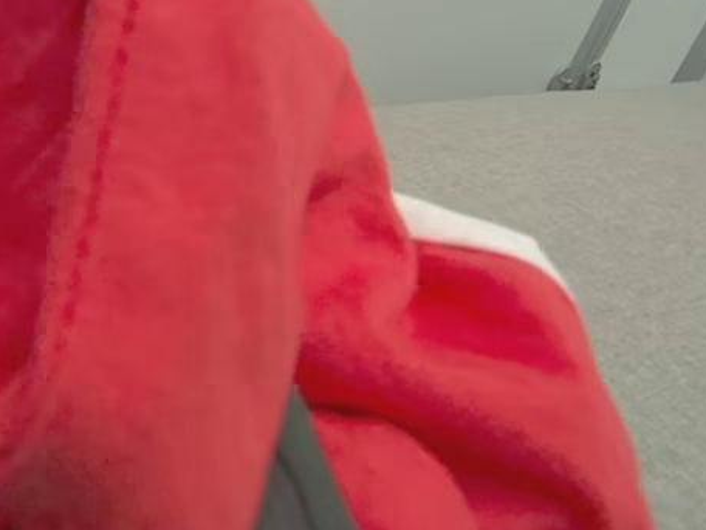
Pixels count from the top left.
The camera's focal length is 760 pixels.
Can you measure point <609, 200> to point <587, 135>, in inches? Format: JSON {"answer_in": 3.0}
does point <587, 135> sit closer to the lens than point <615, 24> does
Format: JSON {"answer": true}
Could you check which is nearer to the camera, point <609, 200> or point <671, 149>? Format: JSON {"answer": "point <609, 200>"}
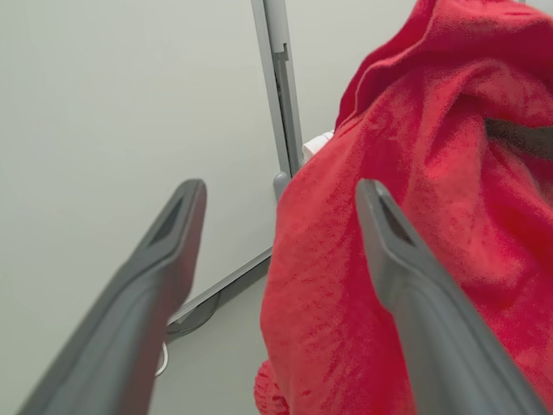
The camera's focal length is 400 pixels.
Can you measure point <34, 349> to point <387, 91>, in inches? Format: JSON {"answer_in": 28.2}
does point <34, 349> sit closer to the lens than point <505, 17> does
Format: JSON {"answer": false}
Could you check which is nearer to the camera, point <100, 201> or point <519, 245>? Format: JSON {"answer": "point <519, 245>"}
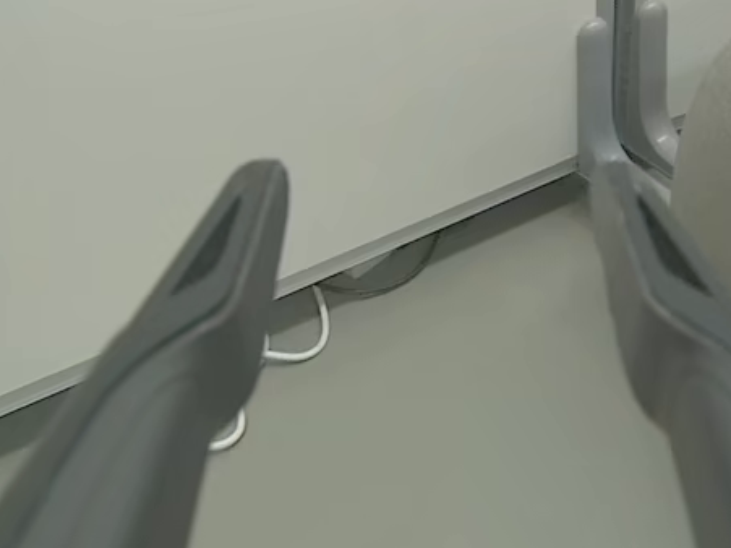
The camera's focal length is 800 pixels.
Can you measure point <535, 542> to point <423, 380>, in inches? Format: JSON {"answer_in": 7.4}
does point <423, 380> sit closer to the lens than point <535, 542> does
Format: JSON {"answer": false}
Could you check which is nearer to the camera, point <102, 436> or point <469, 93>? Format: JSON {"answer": "point <102, 436>"}
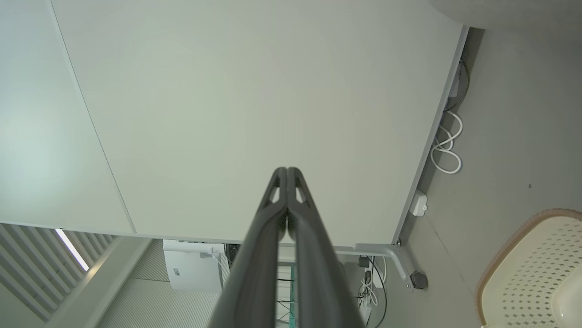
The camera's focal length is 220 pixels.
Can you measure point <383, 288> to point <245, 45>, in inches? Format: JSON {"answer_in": 53.2}
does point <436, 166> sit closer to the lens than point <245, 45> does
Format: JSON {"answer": false}
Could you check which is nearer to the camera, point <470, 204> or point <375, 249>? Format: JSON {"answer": "point <470, 204>"}
